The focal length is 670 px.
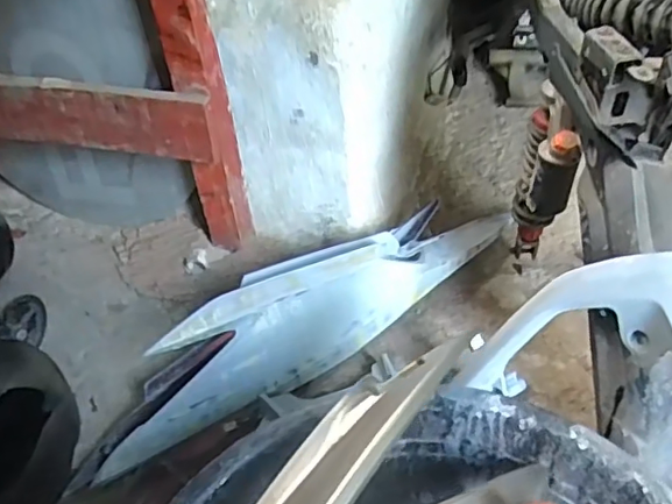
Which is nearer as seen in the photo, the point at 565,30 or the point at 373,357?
the point at 565,30

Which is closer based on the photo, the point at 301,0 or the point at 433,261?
the point at 301,0

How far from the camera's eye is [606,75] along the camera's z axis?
65.1 centimetres

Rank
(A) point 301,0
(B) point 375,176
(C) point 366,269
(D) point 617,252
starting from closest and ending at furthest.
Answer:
(D) point 617,252, (A) point 301,0, (C) point 366,269, (B) point 375,176

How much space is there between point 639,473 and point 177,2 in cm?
67.6

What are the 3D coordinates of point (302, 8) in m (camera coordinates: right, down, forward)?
(-0.039, -0.282, 0.795)

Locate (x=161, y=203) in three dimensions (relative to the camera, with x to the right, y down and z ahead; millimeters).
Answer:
(-279, -76, 1079)

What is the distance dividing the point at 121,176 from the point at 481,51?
2.482ft

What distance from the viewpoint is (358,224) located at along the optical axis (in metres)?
1.02

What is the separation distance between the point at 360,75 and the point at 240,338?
364 mm

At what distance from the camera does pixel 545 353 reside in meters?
0.91

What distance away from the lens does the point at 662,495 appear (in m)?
0.48

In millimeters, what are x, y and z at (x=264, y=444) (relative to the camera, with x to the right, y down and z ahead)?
(-60, 164, 559)

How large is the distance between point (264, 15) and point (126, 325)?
1.584 feet

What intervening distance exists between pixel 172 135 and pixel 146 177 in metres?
0.18

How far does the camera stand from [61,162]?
42.17 inches

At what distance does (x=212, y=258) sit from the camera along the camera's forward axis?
1026 mm

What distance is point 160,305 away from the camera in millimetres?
1017

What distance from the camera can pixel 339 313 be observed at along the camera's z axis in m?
0.87

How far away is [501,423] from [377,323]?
0.36m

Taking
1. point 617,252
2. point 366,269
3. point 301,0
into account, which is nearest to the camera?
point 617,252

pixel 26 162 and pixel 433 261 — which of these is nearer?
pixel 433 261

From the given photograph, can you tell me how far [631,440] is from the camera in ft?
2.37
